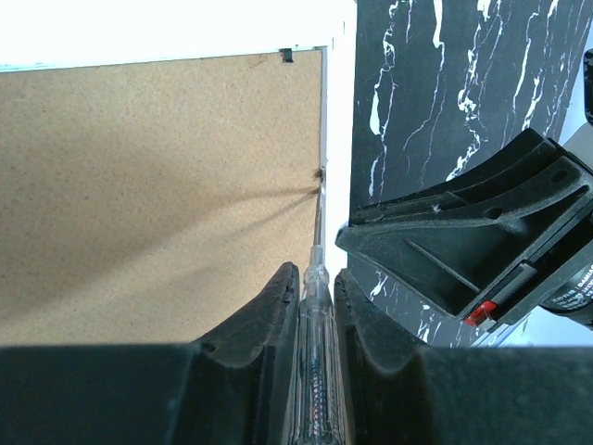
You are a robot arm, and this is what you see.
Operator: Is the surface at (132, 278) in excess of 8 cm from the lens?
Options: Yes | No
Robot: Yes
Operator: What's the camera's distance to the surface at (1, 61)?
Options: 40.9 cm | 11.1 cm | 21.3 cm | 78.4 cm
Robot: 11.1 cm
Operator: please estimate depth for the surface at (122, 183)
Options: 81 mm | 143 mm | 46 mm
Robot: 143 mm
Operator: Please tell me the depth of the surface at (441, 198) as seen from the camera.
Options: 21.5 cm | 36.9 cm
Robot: 21.5 cm
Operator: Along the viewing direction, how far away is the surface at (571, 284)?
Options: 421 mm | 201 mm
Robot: 201 mm
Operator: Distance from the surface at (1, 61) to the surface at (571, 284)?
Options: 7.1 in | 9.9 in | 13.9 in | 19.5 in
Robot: 9.9 in
